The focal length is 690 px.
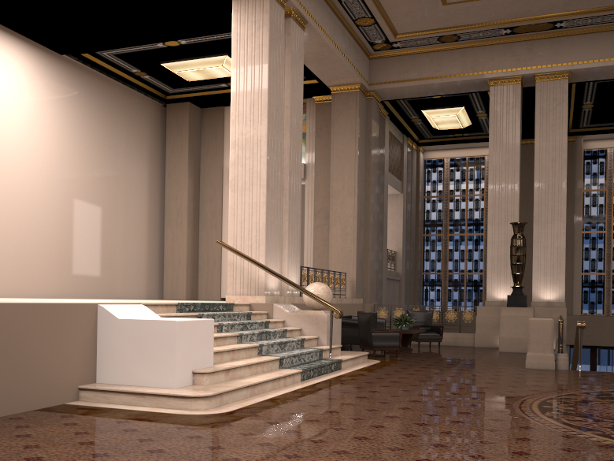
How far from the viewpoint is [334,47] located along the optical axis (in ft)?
49.9

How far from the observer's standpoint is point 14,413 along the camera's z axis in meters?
5.79

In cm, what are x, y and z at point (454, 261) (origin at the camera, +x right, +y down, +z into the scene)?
(509, 108, 2428)

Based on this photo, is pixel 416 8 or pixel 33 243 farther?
pixel 416 8

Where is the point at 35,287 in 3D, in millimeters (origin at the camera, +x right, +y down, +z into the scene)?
(-5744, 1184, 14330)

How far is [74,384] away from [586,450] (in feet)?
15.0

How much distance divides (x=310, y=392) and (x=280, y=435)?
2488 mm

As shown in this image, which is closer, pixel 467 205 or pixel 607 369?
pixel 607 369

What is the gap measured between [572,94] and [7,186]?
1403 centimetres

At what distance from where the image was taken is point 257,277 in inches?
460

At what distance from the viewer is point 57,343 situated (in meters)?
6.36

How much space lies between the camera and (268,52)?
39.4 ft

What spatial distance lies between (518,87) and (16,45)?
441 inches

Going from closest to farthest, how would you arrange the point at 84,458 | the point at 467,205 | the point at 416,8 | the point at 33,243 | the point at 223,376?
the point at 84,458 → the point at 223,376 → the point at 33,243 → the point at 416,8 → the point at 467,205

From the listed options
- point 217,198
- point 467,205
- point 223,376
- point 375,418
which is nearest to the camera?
point 375,418

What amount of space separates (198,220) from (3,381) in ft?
45.3

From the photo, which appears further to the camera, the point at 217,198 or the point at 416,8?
the point at 217,198

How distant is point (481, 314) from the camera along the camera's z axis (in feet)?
53.8

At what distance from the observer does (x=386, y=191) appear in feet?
66.2

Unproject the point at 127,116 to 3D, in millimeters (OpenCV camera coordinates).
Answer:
(-4598, -2905, 17846)

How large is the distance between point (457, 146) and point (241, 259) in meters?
14.4

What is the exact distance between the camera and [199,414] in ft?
19.7

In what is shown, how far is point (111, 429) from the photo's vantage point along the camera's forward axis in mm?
5205
